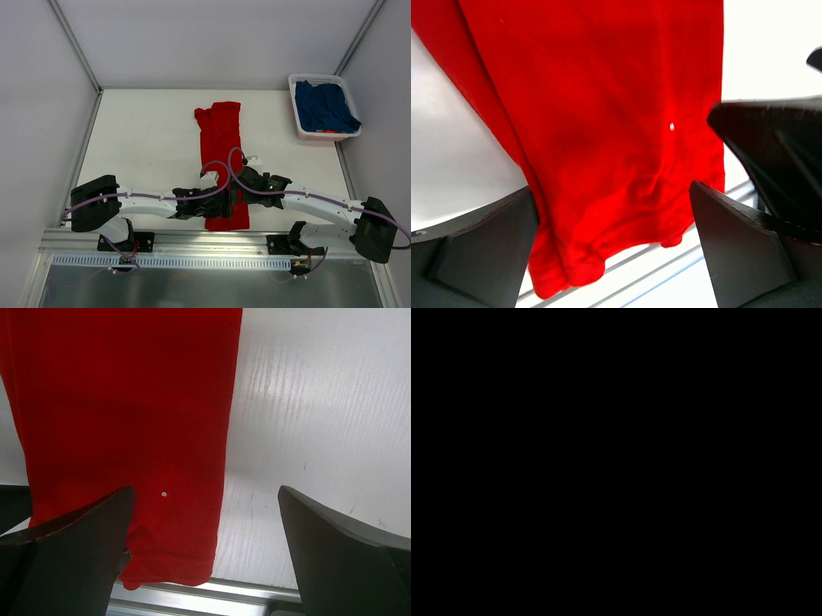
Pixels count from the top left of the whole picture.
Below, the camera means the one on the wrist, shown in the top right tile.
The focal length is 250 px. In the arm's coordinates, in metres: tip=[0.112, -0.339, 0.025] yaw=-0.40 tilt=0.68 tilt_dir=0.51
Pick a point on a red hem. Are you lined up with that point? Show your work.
Red hem: at (572, 270)
Spot straight below the gripper: (602, 174)
Gap right in the picture ≈ -0.029 m
Gap up in the picture ≈ -0.057 m
Picture right, in the arm's axes = (cos(yaw), sin(yaw)) = (cos(-0.40), sin(-0.40)) = (0.921, -0.389)
Picture up, in the arm's axes = (-sin(yaw), cos(yaw)) = (0.389, 0.921)
Move = gap right × picture right + gap up × picture up = -0.029 × (0.921, -0.389) + (-0.057) × (0.389, 0.921) = (-0.049, -0.041) m
New position = tip + move = (0.112, -0.339) + (-0.049, -0.041) = (0.063, -0.380) m
Length of the move = √((-0.049)² + (-0.041)²) = 0.064 m
Lined up (within 0.02 m)? 0.064 ≥ 0.02, so no
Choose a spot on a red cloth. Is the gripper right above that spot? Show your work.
Red cloth: at (604, 115)
Spot straight below the gripper: (602, 174)
Gap right in the picture ≈ 0.004 m
Gap up in the picture ≈ 0.037 m
Picture right, in the arm's axes = (cos(yaw), sin(yaw)) = (cos(-0.40), sin(-0.40)) = (0.921, -0.389)
Picture up, in the arm's axes = (-sin(yaw), cos(yaw)) = (0.389, 0.921)
Move = gap right × picture right + gap up × picture up = 0.004 × (0.921, -0.389) + 0.037 × (0.389, 0.921) = (0.018, 0.033) m
New position = tip + move = (0.112, -0.339) + (0.018, 0.033) = (0.130, -0.306) m
Length of the move = √(0.018² + 0.033²) = 0.038 m
Lined up (within 0.02 m)? 0.038 ≥ 0.02, so no
